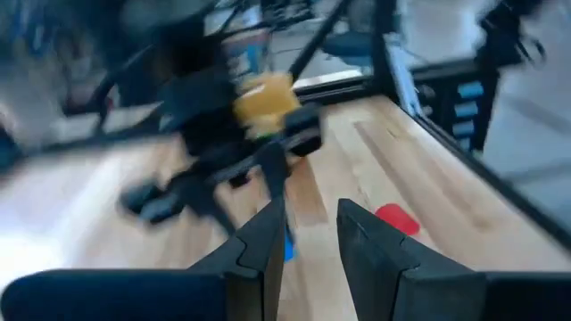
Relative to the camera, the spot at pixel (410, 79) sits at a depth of 490mm.
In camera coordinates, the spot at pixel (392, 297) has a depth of 64mm.
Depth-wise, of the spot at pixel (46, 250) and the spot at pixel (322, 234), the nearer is the spot at pixel (322, 234).
